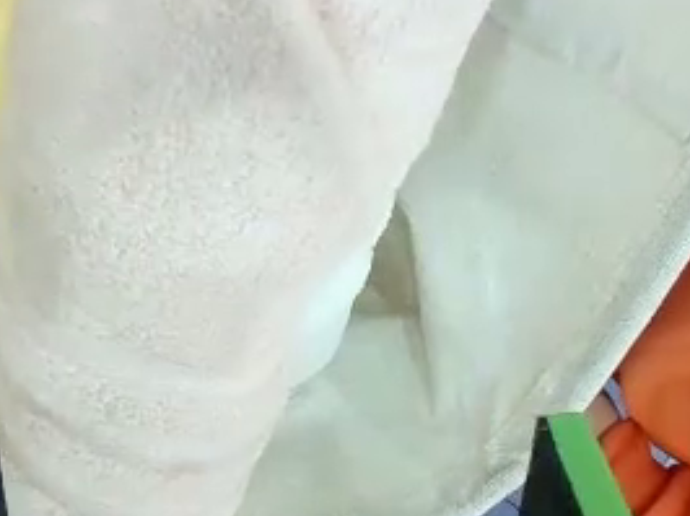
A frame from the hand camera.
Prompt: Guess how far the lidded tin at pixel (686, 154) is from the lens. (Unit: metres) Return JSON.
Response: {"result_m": null}

